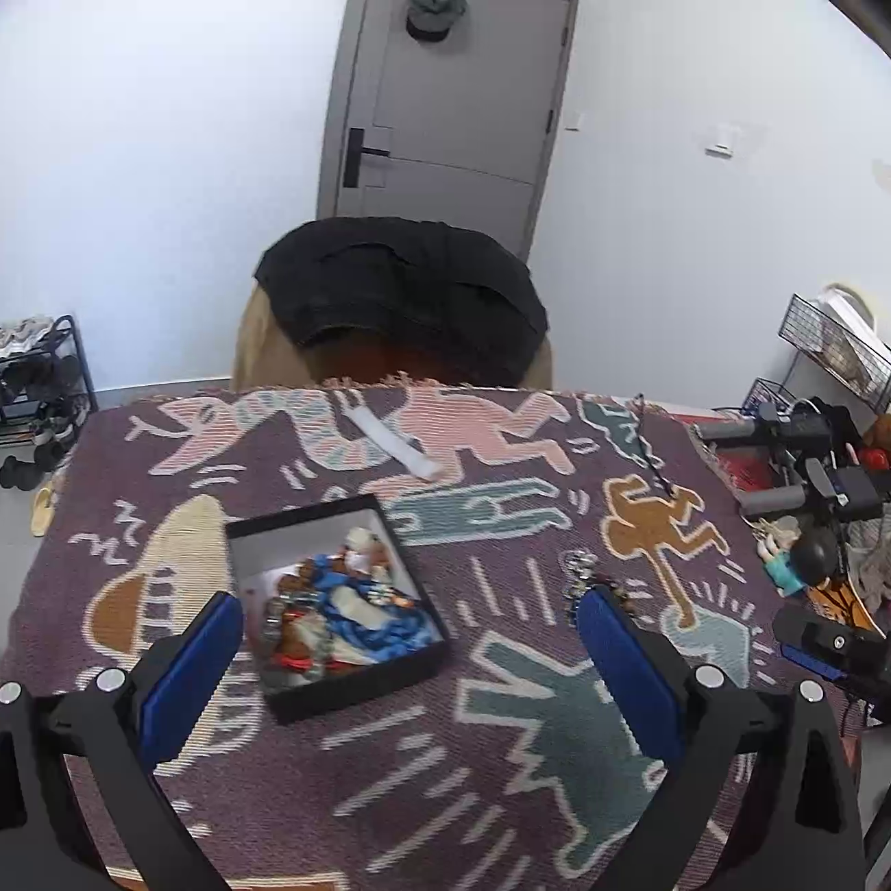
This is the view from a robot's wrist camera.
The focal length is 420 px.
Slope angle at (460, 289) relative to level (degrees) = 54
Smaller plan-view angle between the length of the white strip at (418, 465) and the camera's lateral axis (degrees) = 43
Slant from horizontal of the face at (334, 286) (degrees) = 34
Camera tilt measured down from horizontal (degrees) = 37
